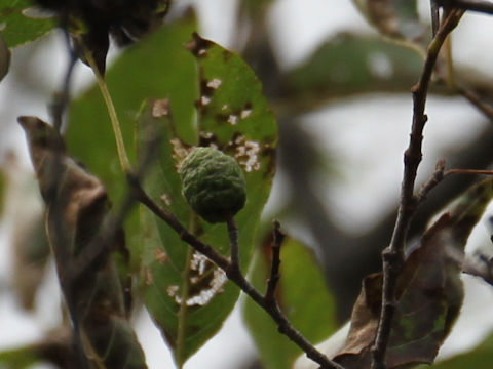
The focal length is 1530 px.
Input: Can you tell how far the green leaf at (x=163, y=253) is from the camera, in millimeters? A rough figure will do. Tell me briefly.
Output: 394 millimetres.
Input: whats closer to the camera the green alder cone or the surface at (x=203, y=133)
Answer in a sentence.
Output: Pretty sure it's the green alder cone.
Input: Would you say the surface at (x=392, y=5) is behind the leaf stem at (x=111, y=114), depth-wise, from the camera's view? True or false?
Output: true
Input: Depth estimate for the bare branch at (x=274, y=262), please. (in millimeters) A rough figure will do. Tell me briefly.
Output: 326 millimetres from the camera.
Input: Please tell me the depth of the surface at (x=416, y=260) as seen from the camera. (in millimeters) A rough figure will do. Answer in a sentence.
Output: The depth is 360 millimetres.
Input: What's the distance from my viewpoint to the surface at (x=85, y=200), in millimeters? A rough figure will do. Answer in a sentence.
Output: The camera is 377 millimetres from the surface at (x=85, y=200).
